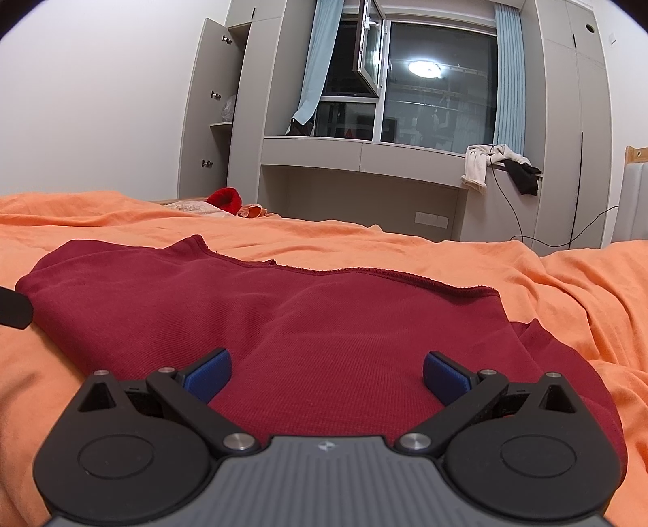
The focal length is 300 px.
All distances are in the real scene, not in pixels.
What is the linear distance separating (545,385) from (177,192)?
92.85 inches

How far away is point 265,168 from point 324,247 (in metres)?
1.797

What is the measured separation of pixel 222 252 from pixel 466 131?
260.7 centimetres

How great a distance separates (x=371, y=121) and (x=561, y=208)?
67.74 inches

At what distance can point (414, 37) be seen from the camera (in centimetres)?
202.1

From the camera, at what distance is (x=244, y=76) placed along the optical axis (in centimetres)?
181.2

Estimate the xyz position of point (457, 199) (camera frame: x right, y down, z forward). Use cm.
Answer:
(99.3, -63.7, 208.7)

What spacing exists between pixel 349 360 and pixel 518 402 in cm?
9.4

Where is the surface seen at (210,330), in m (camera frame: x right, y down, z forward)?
(-0.071, 0.030, 0.170)

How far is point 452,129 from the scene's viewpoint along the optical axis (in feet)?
7.403

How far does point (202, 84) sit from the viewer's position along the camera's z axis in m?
1.794

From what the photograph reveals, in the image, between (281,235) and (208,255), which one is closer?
(208,255)

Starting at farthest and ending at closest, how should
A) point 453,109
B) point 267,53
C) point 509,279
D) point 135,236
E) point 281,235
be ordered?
point 453,109
point 267,53
point 281,235
point 135,236
point 509,279

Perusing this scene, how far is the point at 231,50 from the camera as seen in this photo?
1.889 metres

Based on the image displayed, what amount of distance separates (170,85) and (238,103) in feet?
1.807

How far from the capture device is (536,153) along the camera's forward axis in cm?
148.0

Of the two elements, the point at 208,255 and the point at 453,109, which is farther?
the point at 453,109

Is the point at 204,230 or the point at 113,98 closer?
the point at 204,230

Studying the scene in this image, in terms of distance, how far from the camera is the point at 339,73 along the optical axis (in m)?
2.244

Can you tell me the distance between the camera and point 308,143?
72.22 inches

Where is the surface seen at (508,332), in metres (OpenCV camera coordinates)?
(0.149, 0.042, 0.212)

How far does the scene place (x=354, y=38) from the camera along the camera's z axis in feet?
6.850

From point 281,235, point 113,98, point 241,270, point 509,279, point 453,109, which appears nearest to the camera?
point 241,270
